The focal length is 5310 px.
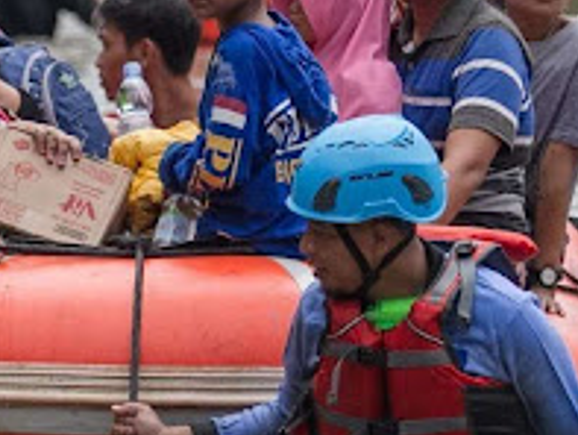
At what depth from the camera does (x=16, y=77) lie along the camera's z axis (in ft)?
48.2

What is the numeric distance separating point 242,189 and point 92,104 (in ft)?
4.26

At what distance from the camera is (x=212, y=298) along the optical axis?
527 inches

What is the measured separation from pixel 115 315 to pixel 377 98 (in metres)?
1.06

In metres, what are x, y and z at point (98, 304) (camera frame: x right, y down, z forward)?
(-0.48, 0.22, 13.43)

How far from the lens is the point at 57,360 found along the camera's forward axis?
13.4m

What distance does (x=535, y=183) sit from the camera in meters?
14.6

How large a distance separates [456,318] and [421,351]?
4.8 inches

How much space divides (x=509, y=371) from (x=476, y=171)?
1.43m

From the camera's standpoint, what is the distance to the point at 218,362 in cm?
1331

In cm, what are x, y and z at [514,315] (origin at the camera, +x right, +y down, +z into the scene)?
(51, 22, 1194)

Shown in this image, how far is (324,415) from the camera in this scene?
12.3 metres

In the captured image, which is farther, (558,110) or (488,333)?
(558,110)

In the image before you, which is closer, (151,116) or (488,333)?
(488,333)

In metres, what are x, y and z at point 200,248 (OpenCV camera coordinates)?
(-0.23, 0.08, 13.74)

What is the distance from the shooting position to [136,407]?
12828mm

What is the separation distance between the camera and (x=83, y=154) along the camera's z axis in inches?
538

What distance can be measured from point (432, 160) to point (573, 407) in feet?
2.09

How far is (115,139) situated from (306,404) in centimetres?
253

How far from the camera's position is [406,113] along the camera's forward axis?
1379 cm
